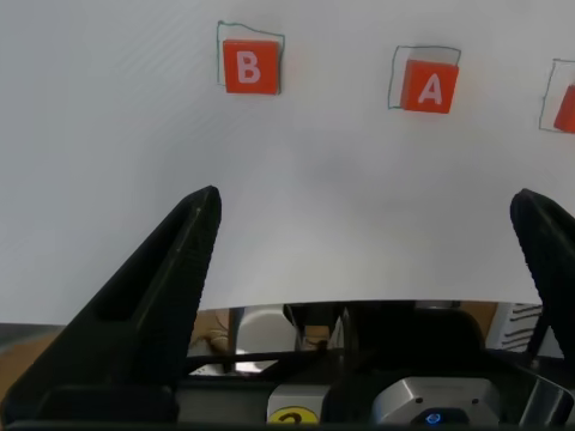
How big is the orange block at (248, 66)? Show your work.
Real size ≈ 3.1 cm
Endpoints: (225, 66), (279, 67)
Apparent size = √((279 − 225)² + (67 − 66)²) = 54 px
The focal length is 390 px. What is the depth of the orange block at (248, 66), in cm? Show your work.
Depth = focal length × real size / apparent size = 390 × 3.1 / 54 = 22.4 cm
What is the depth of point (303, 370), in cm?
38.1
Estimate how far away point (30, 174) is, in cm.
26.1
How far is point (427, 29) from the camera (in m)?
0.239
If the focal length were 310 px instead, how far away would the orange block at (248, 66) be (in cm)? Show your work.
Depth = focal length × real size / apparent size = 310 × 3.1 / 54 = 17.8 cm
